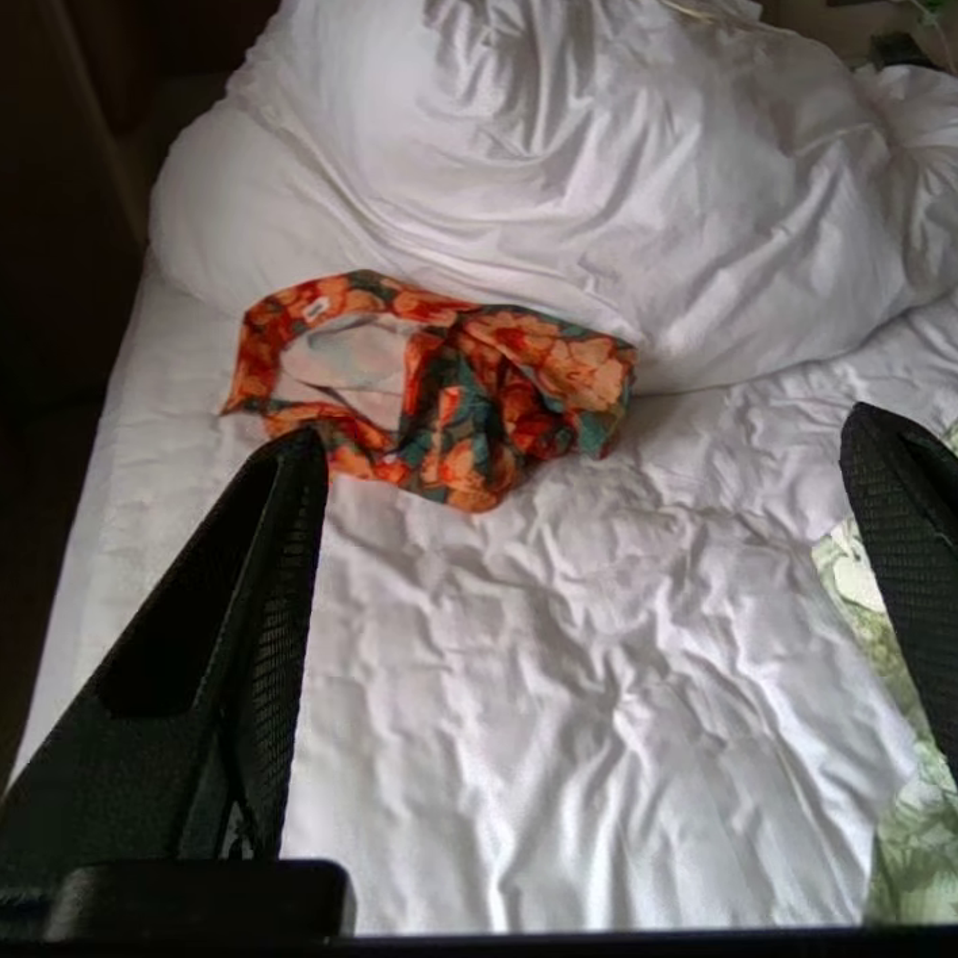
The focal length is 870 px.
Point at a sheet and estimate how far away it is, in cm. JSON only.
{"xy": [605, 732], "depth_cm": 66.9}
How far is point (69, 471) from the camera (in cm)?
179.2
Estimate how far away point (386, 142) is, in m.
0.933
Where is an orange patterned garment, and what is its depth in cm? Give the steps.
Pixel: (514, 378)
Endpoints: (399, 486), (454, 299)
Size in pixels = √((454 − 399)² + (486 − 299)²) = 195 px
Actual size ≈ 20.7 cm
Distance = focal length × actual size ÷ size in pixels = 870 × 20.7 ÷ 195 = 92.4 cm
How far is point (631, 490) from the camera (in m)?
0.863
